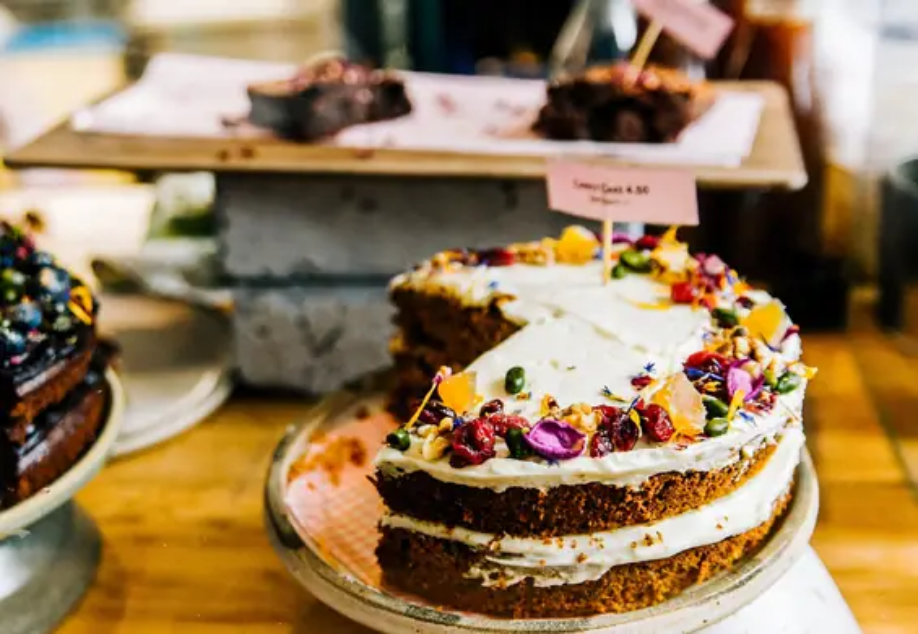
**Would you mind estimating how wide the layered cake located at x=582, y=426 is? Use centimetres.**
Best guess: 22.6 centimetres.

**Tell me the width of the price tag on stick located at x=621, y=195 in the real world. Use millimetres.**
About 84 millimetres across.

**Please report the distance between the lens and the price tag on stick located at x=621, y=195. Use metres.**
About 0.930 metres from the camera.

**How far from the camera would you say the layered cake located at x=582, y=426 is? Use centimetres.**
Estimated at 82.5 centimetres.

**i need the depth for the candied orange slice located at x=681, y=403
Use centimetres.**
That's 83.6 centimetres.

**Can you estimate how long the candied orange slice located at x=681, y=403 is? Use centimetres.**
It's 3.2 centimetres long.

